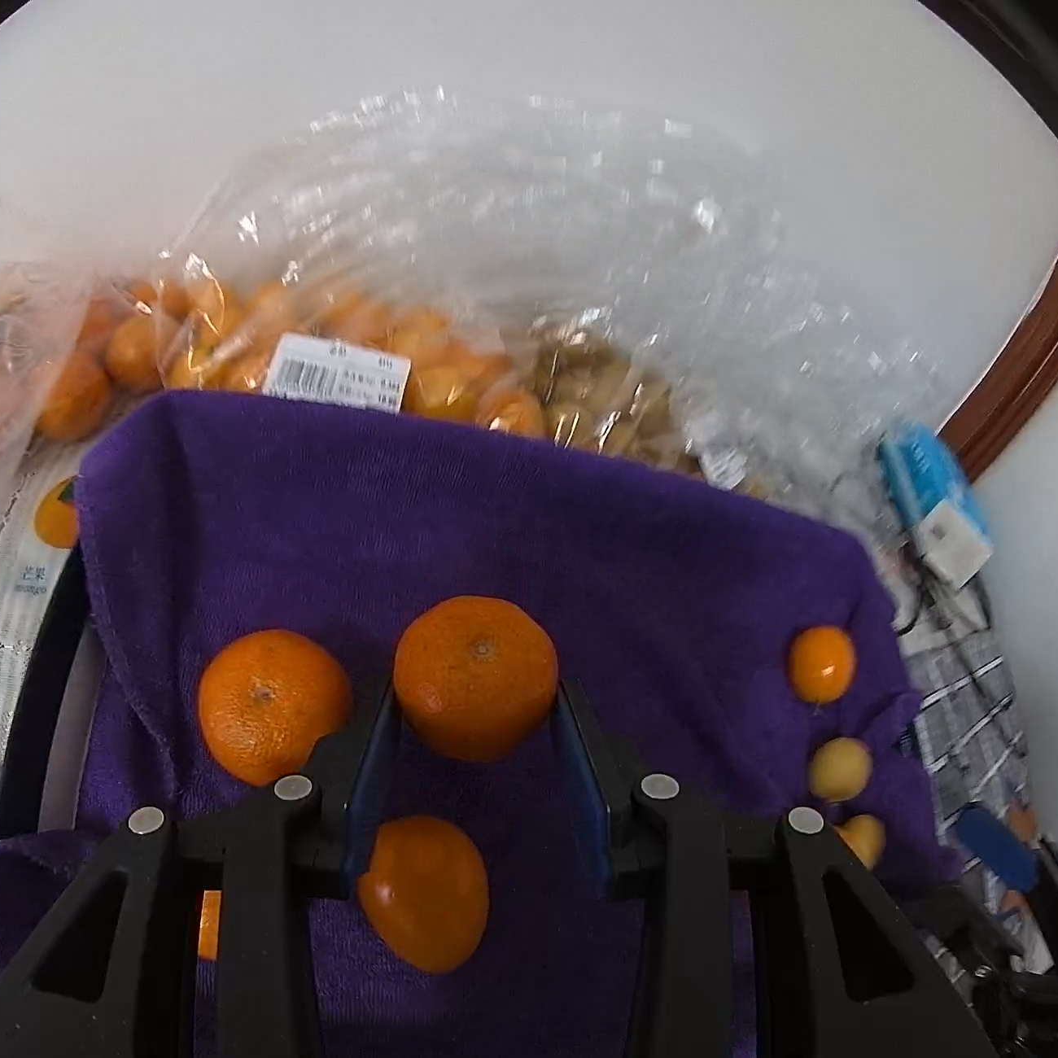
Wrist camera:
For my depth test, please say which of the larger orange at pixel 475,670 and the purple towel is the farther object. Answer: The purple towel.
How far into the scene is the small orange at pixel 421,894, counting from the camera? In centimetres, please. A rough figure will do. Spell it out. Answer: Nine centimetres.
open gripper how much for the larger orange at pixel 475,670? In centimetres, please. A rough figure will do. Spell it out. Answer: Four centimetres.
